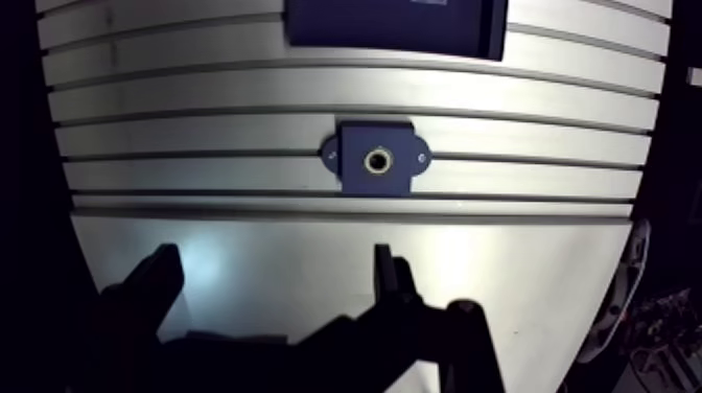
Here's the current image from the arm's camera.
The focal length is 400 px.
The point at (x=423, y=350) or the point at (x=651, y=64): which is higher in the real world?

point at (x=423, y=350)

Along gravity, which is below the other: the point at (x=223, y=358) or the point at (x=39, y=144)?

point at (x=39, y=144)

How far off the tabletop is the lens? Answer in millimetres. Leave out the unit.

419

